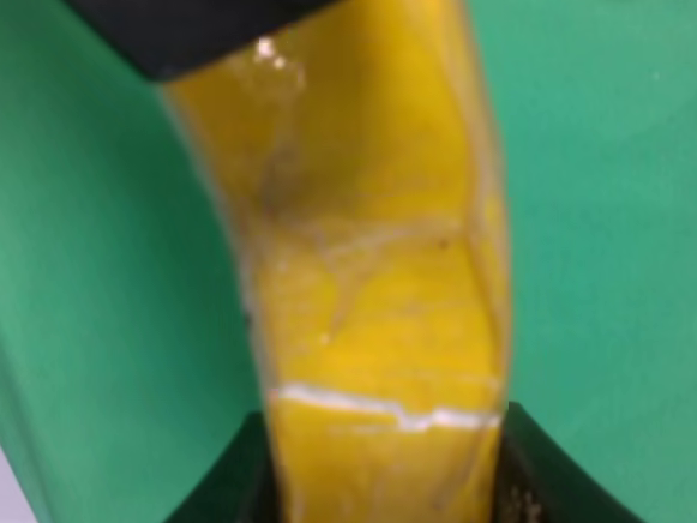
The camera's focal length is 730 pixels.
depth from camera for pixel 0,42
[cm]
The camera is 28.2cm from pixel 0,42.
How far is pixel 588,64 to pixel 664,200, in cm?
It comes to 6.3cm.
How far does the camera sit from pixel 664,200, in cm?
Roughly 29.7cm.
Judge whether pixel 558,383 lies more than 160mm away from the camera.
yes
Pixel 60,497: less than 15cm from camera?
no
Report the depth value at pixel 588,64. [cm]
About 28.8cm from the camera.
